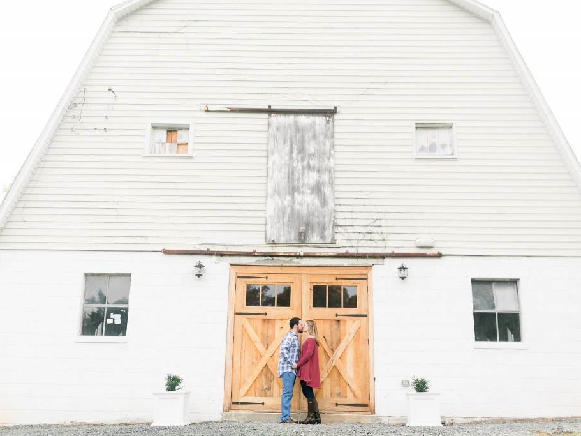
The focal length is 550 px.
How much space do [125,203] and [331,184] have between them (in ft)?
12.7

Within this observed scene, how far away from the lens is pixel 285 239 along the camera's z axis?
402 inches

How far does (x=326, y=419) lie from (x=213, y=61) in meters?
7.06

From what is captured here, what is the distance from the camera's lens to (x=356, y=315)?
9.92m

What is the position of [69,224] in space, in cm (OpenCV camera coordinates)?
(-412, 12, 1038)

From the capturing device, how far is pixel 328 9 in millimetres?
11249

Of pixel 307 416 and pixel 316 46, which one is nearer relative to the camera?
pixel 307 416

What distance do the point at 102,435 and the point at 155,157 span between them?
4.97 meters

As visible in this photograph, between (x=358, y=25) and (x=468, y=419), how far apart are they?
25.2 ft

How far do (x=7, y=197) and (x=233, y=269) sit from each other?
436 centimetres

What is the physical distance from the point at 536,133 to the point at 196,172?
6.52 meters

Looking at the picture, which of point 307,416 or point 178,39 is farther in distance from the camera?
point 178,39

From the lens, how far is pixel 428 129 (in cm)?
1082

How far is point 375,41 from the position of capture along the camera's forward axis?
11064mm

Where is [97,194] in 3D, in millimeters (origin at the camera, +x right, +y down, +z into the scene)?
(-3619, -443, 10471)

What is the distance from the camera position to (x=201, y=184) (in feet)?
34.4

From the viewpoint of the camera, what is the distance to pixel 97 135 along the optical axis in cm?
1075

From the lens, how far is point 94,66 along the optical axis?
1103cm

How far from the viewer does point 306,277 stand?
1014cm

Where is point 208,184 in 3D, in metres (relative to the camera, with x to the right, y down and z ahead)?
(-1.55, -0.62, 10.47)
